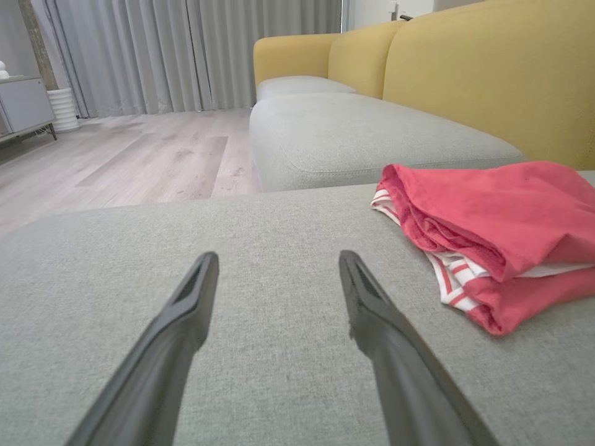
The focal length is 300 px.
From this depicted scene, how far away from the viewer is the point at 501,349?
17.6 centimetres

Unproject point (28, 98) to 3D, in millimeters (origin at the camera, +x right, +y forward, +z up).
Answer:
(-1998, 2080, 936)

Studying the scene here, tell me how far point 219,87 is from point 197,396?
3711 mm

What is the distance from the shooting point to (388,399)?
2.98 inches

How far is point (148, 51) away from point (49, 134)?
1.337 metres

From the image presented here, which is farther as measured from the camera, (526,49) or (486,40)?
(486,40)

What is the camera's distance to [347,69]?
209.3cm

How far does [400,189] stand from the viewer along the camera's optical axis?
0.978 feet

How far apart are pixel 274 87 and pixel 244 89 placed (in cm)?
163.2

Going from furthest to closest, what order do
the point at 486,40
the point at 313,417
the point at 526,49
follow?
the point at 486,40 → the point at 526,49 → the point at 313,417

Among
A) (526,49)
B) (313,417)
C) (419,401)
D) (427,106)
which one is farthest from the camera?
(427,106)

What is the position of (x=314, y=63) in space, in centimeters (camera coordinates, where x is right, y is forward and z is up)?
(13.9, 261.0, 134.9)

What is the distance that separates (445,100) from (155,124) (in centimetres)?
262.8

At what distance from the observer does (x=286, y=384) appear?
158mm

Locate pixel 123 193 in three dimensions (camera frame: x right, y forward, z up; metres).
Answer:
(-0.810, 1.356, 0.139)

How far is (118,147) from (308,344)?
2.411 metres

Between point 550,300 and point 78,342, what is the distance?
30.6 cm

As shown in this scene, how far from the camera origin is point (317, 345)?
0.588ft

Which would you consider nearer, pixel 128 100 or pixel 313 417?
pixel 313 417

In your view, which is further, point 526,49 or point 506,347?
point 526,49

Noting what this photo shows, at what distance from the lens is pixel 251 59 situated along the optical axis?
3304 millimetres

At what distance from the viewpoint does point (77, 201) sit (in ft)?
4.212

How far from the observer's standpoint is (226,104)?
11.424 ft
